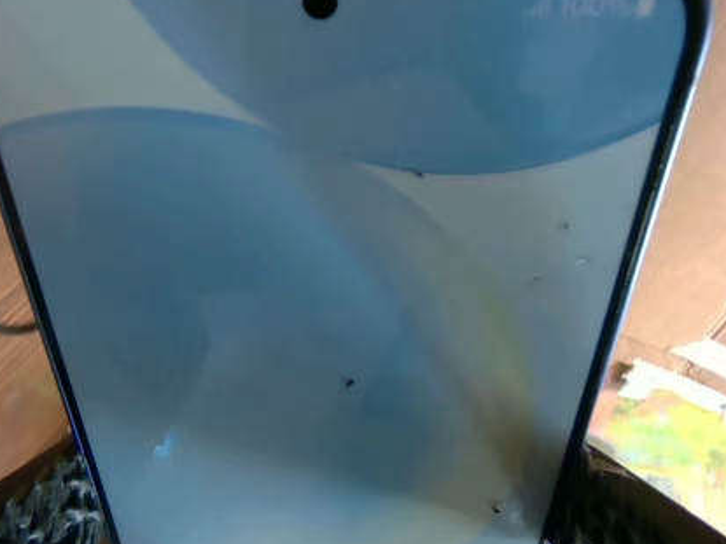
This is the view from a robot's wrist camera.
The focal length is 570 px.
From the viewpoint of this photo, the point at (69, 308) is 7.2 centimetres away.
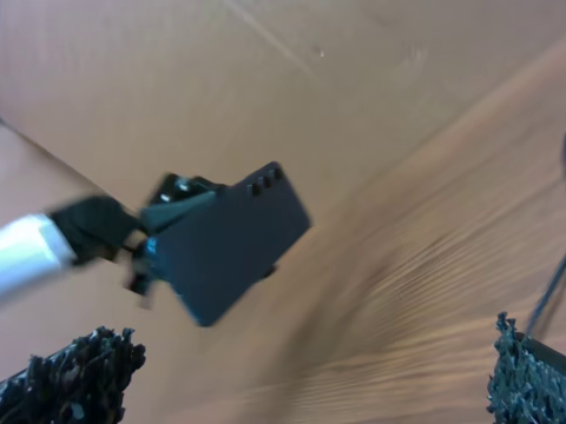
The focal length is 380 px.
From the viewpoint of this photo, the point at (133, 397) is 95.4 centimetres away.
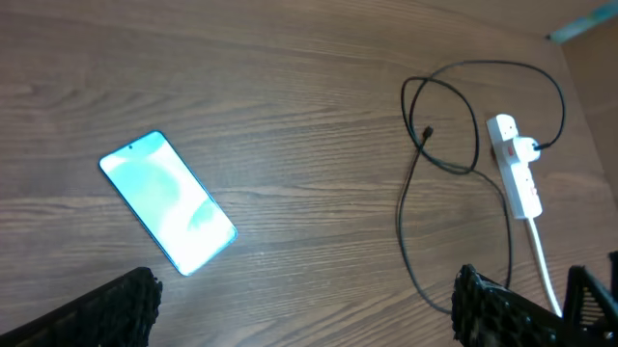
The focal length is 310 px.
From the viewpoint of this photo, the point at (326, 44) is 51.7 centimetres away.
